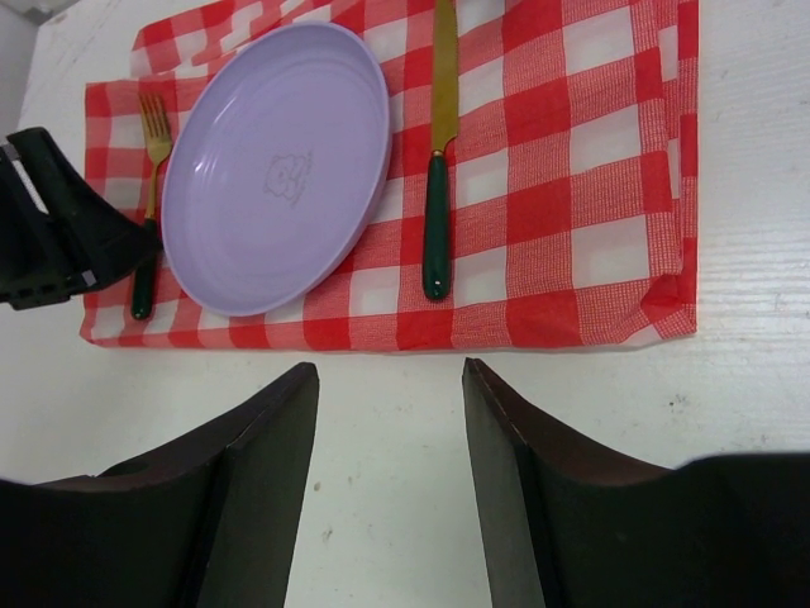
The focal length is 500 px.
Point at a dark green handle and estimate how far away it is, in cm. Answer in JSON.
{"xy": [437, 266], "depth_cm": 25.6}
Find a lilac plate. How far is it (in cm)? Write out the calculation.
Location: (280, 164)
Opposite edges: (209, 308), (348, 30)
Size in the image = sqrt((348 - 209)^2 + (308 - 30)^2) = 311 px
Real size: about 19.4 cm
Distance from the camera = focal length * real size / size in the image = 500 * 19.4 / 311 = 31.2 cm
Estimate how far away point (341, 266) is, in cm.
29.6
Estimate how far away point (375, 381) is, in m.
0.288
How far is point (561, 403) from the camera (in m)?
0.234
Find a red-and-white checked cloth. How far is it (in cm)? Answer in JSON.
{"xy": [575, 151], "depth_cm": 23.6}
